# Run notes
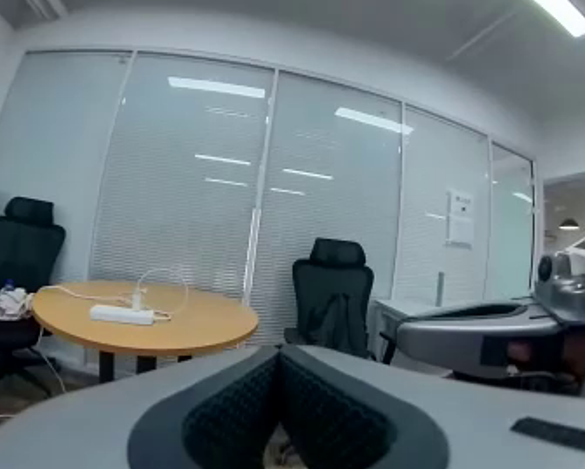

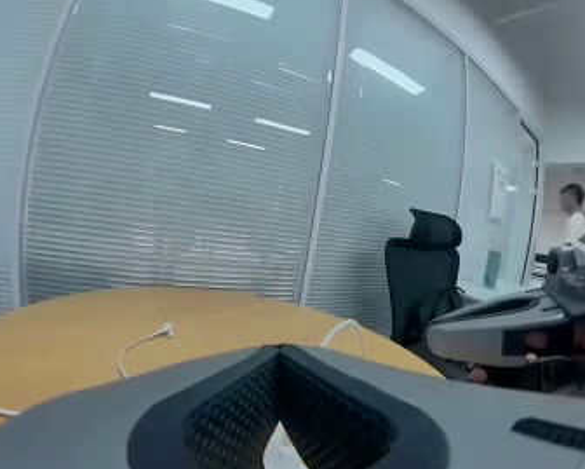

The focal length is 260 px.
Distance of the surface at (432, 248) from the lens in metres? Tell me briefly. Looks like 1.14 meters.
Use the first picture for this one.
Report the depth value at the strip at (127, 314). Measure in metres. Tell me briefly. Close to 0.81 meters.
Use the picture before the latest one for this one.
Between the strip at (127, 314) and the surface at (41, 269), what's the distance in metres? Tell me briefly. 1.05 meters or so.
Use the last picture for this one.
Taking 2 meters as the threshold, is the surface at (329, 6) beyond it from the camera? Nope
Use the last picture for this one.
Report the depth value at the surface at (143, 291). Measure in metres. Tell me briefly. About 0.74 meters.
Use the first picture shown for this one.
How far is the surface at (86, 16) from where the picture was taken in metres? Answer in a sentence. It's about 1.37 meters away.
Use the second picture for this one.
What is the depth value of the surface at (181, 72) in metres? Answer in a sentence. I'd say 0.75 meters.
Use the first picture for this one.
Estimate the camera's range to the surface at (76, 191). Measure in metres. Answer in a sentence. That's 1.42 meters.
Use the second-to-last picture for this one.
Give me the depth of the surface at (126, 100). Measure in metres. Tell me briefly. About 1.49 meters from the camera.
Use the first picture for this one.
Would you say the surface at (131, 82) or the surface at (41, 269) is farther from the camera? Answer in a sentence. The surface at (131, 82) is farther.
